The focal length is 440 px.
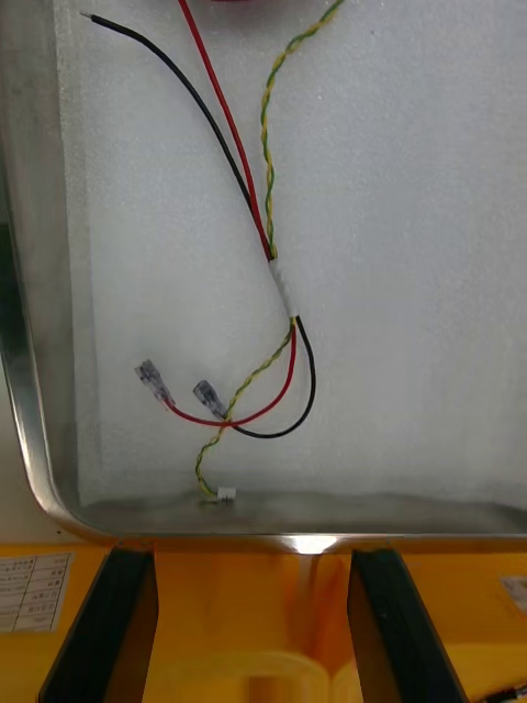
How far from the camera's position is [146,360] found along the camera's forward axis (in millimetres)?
182

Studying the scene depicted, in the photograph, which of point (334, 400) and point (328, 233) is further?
point (334, 400)

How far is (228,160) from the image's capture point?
154mm

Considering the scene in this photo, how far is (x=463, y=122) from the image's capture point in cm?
15.2

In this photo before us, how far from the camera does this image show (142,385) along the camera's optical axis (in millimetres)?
186

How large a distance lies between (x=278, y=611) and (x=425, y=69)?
221mm

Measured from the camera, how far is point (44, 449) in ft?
0.558

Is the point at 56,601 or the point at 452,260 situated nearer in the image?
the point at 452,260

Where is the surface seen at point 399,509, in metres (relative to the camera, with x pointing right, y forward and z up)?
(0.068, 0.203, -0.074)

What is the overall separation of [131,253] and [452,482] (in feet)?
0.592

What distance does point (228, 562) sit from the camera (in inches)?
8.64

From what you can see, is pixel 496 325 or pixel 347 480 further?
pixel 347 480

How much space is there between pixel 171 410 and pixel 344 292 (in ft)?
0.292

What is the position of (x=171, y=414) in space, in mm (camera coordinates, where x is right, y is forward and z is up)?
(-36, 191, -28)

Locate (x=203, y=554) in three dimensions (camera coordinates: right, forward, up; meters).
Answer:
(-0.027, 0.227, -0.107)

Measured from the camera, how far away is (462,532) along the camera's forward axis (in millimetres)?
195

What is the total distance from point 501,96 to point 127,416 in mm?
189

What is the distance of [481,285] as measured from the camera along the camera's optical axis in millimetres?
175

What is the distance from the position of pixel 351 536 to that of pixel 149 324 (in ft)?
0.418

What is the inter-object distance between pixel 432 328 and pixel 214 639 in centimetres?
15.5

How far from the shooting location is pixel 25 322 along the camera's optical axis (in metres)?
0.150
